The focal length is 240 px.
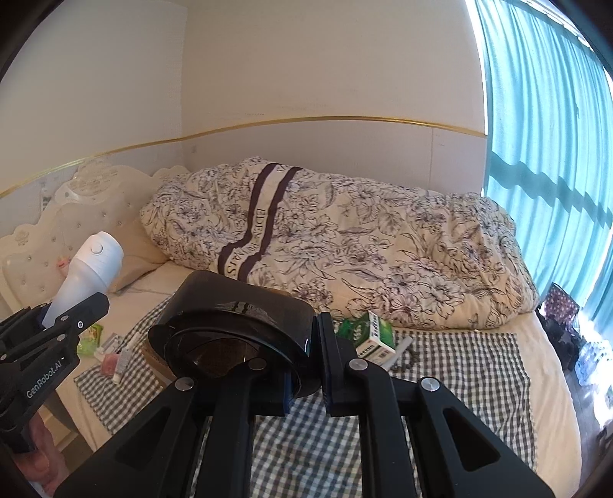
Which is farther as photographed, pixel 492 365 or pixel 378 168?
pixel 378 168

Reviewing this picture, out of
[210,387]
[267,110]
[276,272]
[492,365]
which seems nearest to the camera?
[210,387]

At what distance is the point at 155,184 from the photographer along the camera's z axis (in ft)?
4.25

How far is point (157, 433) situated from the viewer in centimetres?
4.3

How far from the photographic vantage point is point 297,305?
0.349 ft

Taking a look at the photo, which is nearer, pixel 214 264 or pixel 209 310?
pixel 209 310

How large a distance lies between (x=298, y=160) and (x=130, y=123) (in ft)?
3.97

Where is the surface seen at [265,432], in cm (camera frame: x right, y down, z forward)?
(-7.4, 32.0, 34.1)

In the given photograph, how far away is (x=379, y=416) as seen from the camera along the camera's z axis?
0.05m

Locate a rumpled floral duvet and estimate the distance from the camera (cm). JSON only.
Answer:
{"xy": [383, 253], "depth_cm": 72.0}

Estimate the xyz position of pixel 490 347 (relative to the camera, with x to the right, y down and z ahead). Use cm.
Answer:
(47.7, 23.3, 43.9)

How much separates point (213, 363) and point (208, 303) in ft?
0.10

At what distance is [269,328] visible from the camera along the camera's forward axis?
8.6cm

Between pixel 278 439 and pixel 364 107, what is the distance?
141.4 centimetres

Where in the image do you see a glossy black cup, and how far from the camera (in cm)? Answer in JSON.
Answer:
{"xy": [238, 330], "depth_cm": 8.0}

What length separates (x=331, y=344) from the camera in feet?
0.29

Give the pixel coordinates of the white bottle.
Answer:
(92, 276)

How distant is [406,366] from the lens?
18.14 inches

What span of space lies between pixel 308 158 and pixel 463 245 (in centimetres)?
99.6

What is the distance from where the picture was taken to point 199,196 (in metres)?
0.97
